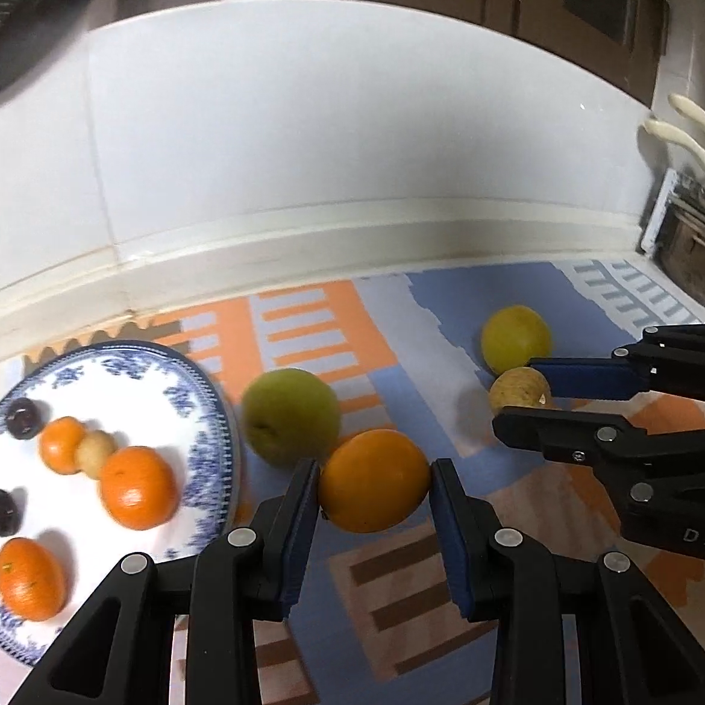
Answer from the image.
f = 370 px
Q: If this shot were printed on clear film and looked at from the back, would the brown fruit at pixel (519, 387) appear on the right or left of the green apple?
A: left
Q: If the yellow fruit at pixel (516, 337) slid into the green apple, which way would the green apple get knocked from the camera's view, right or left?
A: left
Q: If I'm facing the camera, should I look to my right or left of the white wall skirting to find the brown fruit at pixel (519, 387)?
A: left
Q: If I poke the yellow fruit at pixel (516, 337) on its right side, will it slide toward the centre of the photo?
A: yes
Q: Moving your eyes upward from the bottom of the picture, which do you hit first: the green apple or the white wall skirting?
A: the green apple
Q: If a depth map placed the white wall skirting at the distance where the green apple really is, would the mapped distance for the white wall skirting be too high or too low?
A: too low
